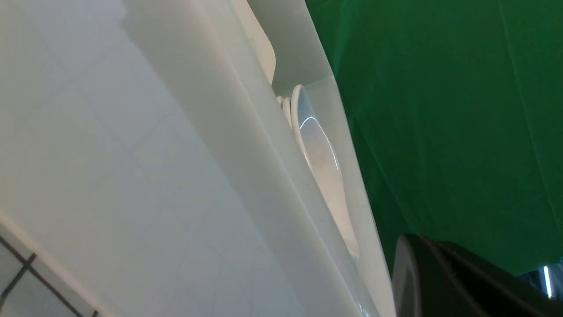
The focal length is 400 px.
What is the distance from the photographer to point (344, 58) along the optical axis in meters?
0.621

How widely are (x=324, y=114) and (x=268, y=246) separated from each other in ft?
1.346

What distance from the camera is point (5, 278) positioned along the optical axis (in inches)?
7.04

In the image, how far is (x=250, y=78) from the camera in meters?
0.109

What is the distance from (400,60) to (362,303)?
526 mm

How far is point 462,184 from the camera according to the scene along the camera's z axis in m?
0.720

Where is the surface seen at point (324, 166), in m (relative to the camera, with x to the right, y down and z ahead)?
(0.037, 0.003, 0.353)

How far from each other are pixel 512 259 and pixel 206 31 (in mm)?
883

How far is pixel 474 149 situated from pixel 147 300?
629 millimetres

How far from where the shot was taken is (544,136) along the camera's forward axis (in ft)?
2.158

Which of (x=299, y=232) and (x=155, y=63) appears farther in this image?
(x=299, y=232)

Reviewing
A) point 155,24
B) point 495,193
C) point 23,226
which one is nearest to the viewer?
point 155,24

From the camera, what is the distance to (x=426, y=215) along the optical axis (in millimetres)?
767

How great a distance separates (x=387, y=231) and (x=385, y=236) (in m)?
0.014

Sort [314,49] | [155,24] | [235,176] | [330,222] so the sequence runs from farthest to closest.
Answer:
1. [314,49]
2. [330,222]
3. [235,176]
4. [155,24]

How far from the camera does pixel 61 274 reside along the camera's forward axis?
0.201 meters

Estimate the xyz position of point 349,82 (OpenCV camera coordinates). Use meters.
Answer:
(0.107, -0.131, 0.641)

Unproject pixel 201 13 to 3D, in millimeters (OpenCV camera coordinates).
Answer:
(-18, -34, 90)

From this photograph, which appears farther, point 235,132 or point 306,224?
point 306,224

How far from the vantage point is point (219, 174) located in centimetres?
12.2

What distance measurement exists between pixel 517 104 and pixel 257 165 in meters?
0.649

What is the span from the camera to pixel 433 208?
75.6 cm

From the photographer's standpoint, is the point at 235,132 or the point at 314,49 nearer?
the point at 235,132
